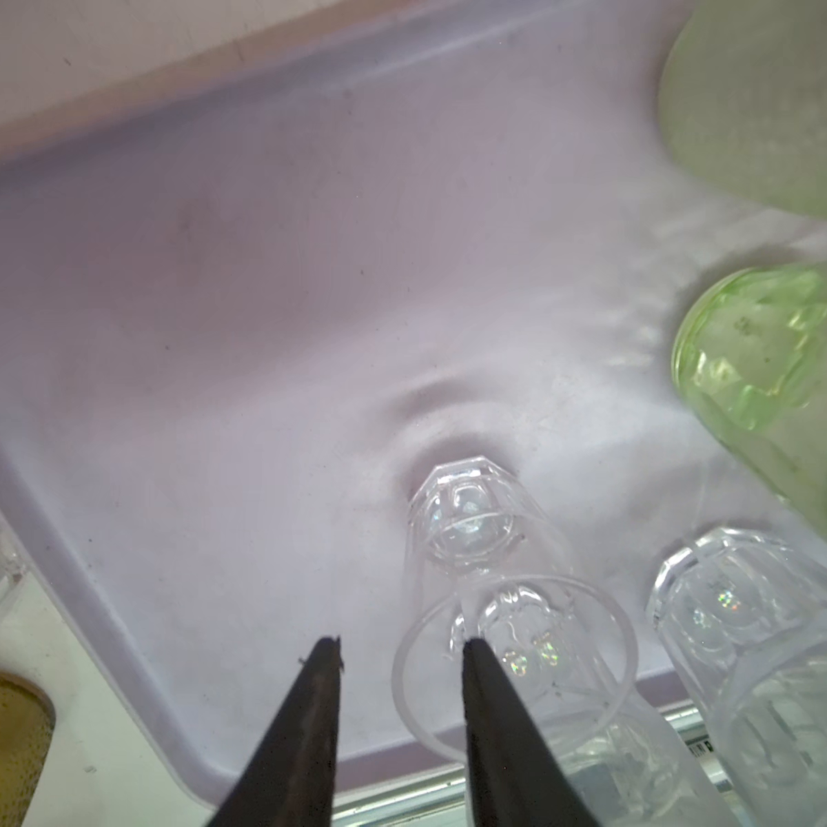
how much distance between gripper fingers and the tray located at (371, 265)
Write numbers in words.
one hundred nine millimetres
